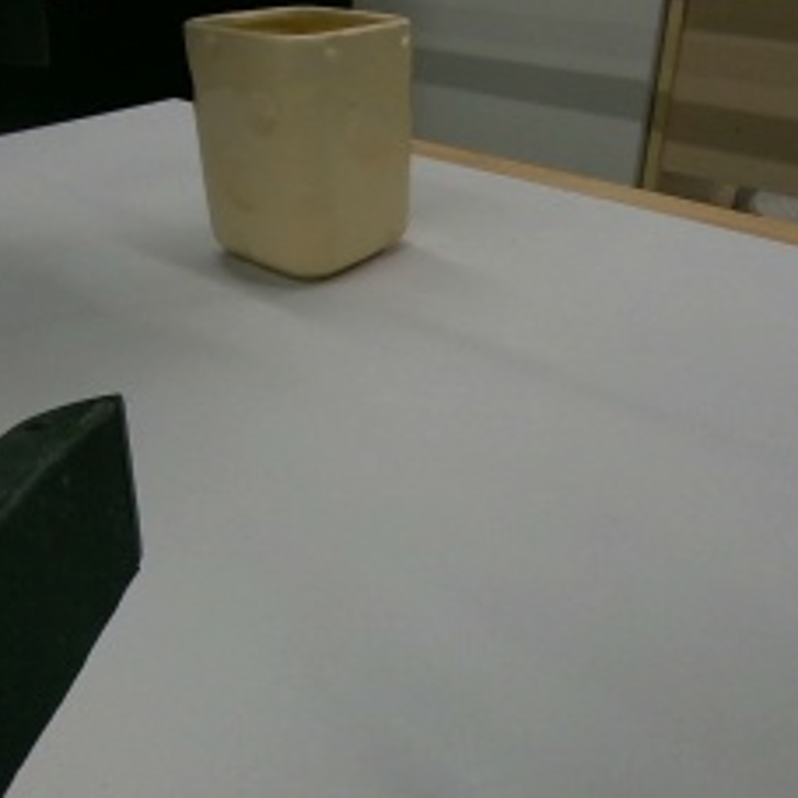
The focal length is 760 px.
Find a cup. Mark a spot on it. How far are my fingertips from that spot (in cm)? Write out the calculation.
Where the fingertips would meet: pixel (471, 421), depth ≈ 11.2 cm
Cup: pixel (302, 71), depth ≈ 30.6 cm
Forward = object depth - fingertip depth = 30.6 - 11.2 = 19.4 cm
Right of the fingertips ≈ -5.3 cm
Down from the fingertips ≈ -13.0 cm
Distance = sqrt(forward^2 + right^2 + down^2) = sqrt(19.4^2 + (-5.3)^2 + (-13.0)^2) = 23.9 cm
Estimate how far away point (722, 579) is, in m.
0.204
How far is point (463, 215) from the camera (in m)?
0.441
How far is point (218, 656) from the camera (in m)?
0.183
